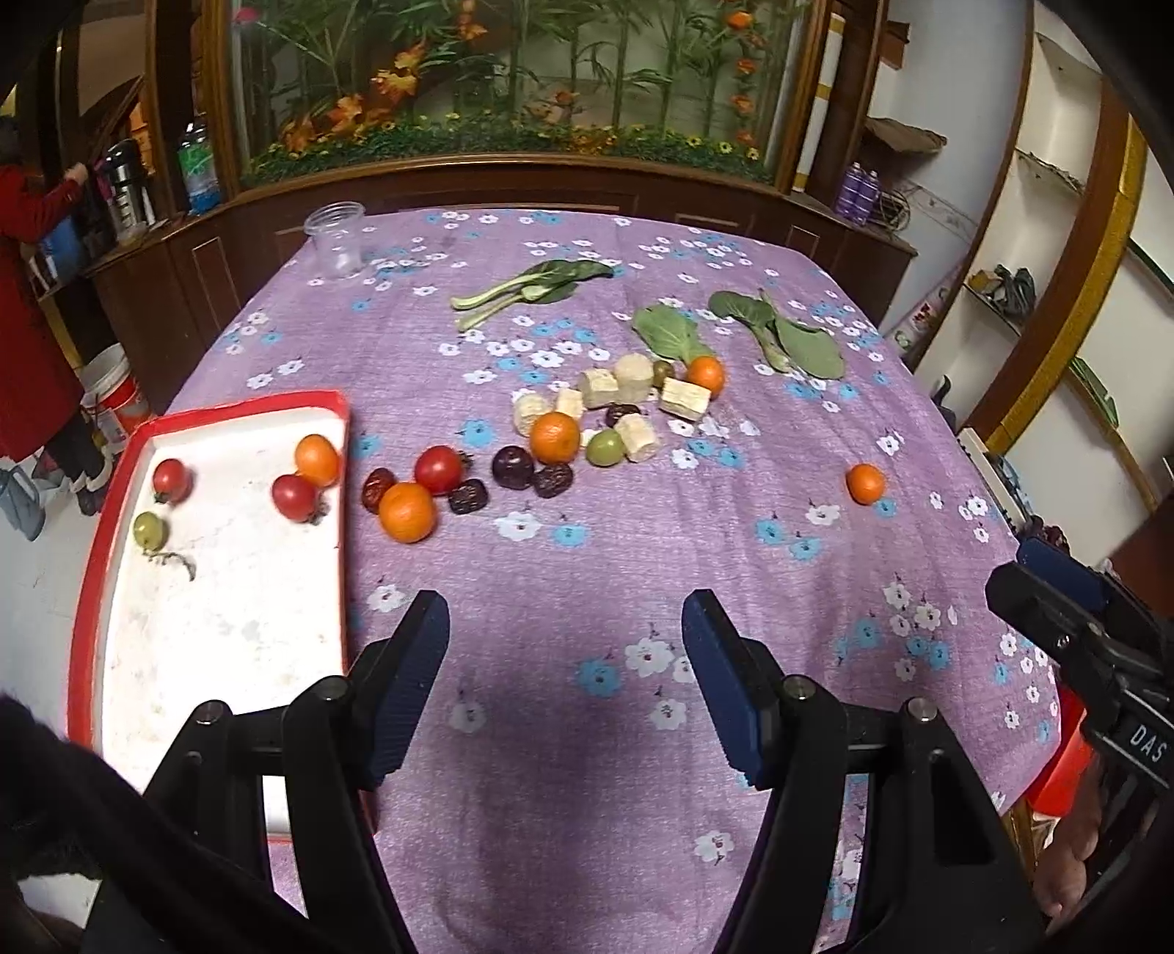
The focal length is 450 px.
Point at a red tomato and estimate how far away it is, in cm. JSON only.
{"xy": [438, 468], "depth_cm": 27.5}
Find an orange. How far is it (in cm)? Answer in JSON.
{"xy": [405, 508], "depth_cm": 24.9}
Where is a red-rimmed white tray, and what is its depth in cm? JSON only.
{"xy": [246, 634], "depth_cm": 20.6}
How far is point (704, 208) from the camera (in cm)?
123.1
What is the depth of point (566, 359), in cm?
39.0
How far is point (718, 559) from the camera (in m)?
0.28
